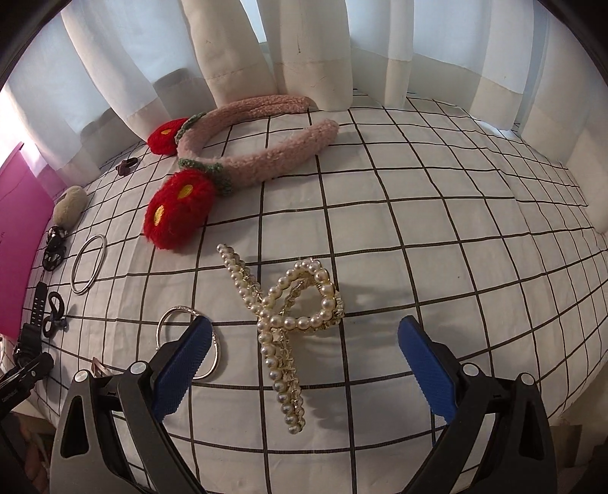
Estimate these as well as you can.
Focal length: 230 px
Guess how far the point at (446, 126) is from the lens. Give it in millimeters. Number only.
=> 215
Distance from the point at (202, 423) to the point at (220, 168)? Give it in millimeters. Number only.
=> 173
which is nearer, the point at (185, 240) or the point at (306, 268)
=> point at (306, 268)
